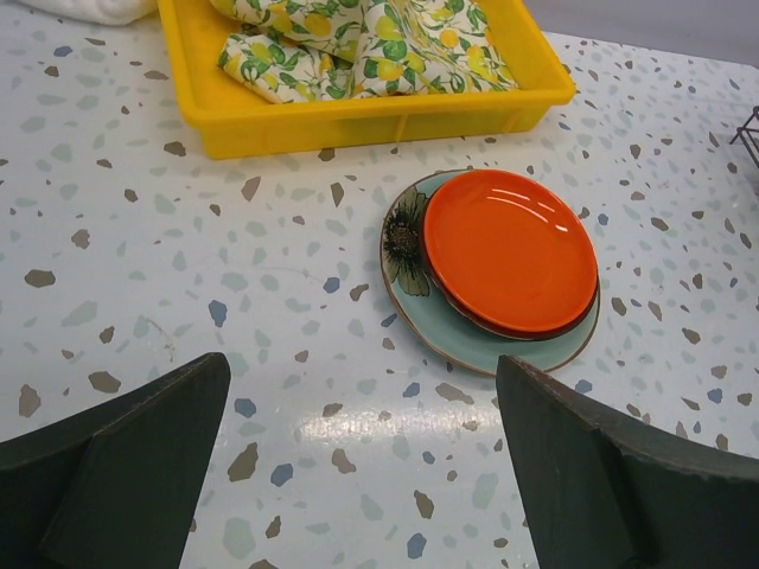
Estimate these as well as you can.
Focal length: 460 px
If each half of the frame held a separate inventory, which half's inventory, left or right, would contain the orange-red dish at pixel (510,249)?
right

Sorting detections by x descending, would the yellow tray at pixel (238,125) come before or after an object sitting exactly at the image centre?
after

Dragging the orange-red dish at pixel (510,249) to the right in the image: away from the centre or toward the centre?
away from the centre

